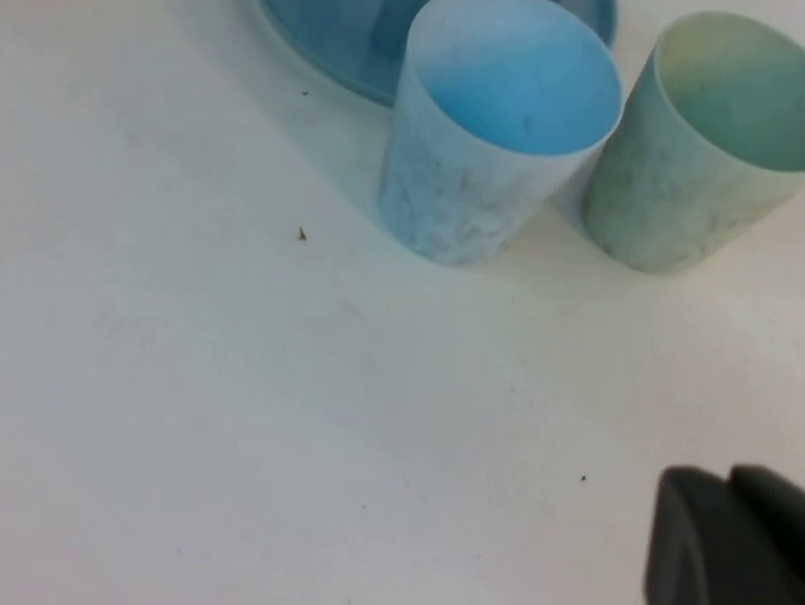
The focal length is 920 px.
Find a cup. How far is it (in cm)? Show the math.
Position in the image: (734, 116)
Opposite edges: (662, 272), (781, 34)
Size in the image = sqrt((781 - 662)**2 + (272 - 34)**2) = 266 px
Physical size ~ 10.2 cm
Depth = focal length * physical size / size in the image = 920 * 10.2 / 266 = 35.3 cm
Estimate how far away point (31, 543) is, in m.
0.287
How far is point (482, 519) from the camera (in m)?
0.325
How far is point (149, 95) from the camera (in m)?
0.385
